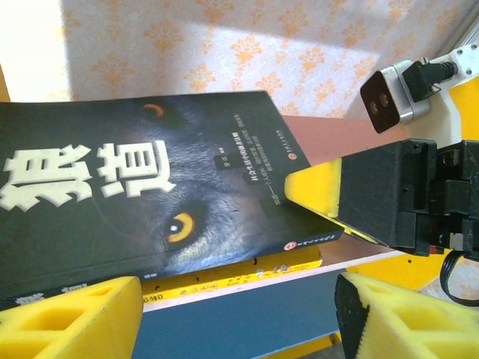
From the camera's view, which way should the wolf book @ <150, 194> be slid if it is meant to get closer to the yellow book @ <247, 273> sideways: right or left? Right
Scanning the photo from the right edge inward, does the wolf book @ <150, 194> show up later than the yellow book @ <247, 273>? Yes
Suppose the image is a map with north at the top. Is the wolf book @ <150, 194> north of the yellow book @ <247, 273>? Yes
